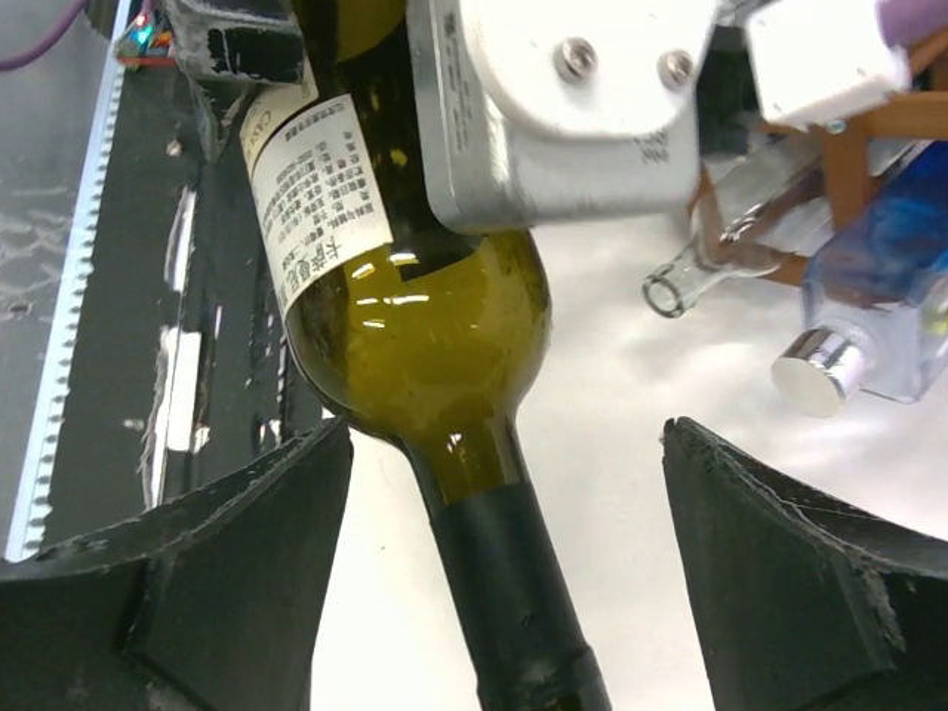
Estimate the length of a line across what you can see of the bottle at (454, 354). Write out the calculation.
Real size ≈ 6.2 cm
Edges: (315, 390), (549, 330)
Size in pixels = √((549 − 315)² + (390 − 330)²) = 242 px
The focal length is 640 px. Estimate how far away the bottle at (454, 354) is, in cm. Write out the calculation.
Depth = focal length × real size ÷ size in pixels = 640 × 6.2 ÷ 242 = 16.4 cm
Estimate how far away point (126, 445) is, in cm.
34.3
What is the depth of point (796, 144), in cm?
40.3
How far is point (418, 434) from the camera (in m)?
0.16
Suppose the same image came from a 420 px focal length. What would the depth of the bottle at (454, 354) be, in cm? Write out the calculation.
Depth = focal length × real size ÷ size in pixels = 420 × 6.2 ÷ 242 = 10.8 cm
